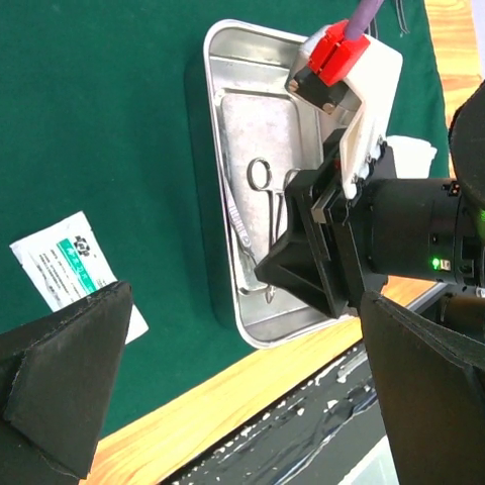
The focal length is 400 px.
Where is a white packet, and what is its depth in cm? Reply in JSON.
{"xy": [63, 260], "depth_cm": 24.6}
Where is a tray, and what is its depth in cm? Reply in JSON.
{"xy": [261, 121], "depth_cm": 34.5}
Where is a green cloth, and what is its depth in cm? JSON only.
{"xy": [52, 113], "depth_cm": 24.6}
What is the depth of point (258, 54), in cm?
33.2
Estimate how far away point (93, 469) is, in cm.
26.0
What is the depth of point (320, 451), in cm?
38.4
